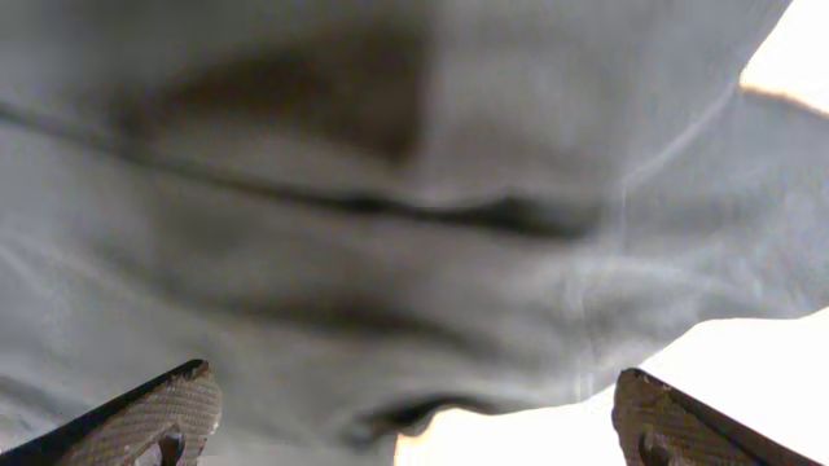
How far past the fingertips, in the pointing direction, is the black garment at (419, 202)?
3.4 in
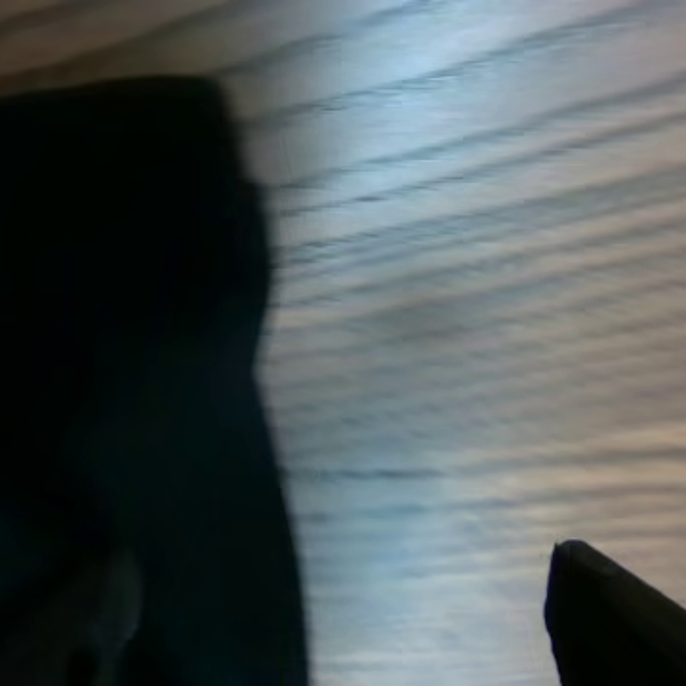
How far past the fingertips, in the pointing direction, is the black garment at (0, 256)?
1.3 in
